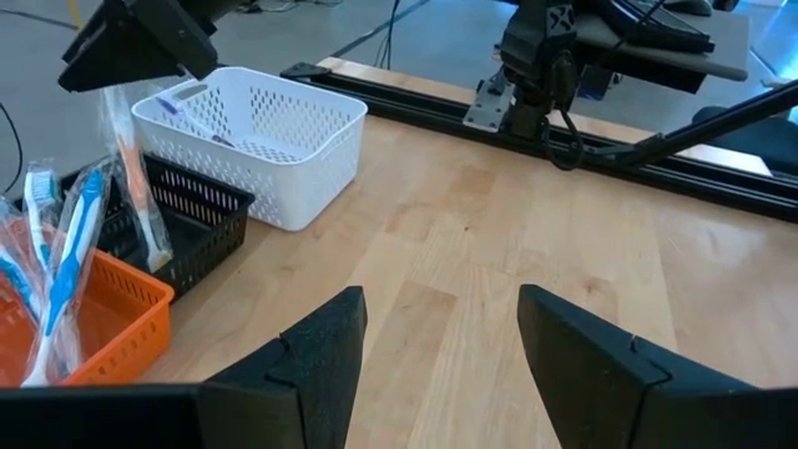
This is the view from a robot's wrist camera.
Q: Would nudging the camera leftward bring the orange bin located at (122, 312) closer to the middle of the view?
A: yes
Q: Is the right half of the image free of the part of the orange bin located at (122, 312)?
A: yes
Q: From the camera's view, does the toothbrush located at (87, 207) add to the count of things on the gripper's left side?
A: yes
